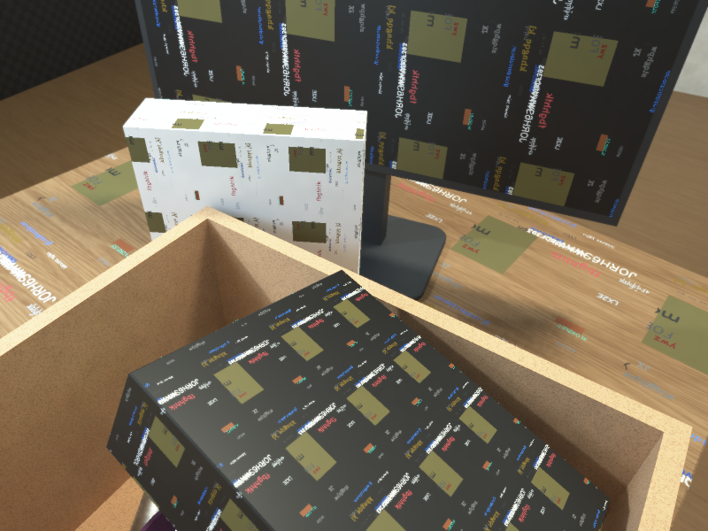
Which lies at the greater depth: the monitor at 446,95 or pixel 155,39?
pixel 155,39
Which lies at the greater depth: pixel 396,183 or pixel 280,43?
pixel 396,183
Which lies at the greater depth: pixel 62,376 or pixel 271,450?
pixel 62,376
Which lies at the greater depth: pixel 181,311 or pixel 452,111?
pixel 452,111
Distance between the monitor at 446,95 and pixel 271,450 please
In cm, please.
roughly 47.6 cm
